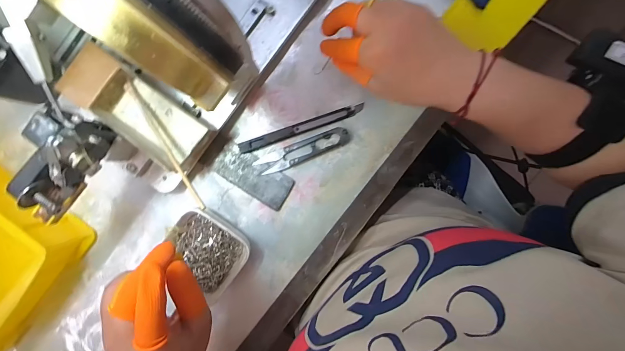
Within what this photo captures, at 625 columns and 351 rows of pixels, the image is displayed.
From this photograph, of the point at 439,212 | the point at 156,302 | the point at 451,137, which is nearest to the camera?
the point at 156,302

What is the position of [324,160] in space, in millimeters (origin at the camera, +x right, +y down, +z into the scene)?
(12, -16, 333)

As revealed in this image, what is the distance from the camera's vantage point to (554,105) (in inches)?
9.53

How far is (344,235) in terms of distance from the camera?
0.337 meters

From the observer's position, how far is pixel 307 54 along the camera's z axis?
0.324 meters

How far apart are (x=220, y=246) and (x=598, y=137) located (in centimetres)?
34.4

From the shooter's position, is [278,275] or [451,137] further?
[451,137]

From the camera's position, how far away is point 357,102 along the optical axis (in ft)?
1.073

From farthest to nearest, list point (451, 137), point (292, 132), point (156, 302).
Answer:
point (451, 137) → point (292, 132) → point (156, 302)

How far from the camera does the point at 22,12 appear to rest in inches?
6.14

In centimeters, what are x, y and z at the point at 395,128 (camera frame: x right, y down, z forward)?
(8.9, -5.1, 33.2)

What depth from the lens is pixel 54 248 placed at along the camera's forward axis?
12.77 inches

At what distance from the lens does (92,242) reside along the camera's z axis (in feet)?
1.096

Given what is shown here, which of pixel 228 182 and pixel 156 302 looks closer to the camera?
pixel 156 302

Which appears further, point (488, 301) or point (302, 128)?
point (302, 128)

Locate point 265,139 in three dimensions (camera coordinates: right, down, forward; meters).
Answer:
(-0.050, -0.037, 0.323)

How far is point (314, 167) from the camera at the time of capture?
1.096 feet

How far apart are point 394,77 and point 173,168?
208 mm

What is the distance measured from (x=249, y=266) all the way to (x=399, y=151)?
0.675ft

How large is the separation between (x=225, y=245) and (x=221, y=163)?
0.085 m

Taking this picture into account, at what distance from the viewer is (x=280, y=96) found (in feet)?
1.077

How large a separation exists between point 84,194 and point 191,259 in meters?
0.143

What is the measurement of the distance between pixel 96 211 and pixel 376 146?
312 millimetres
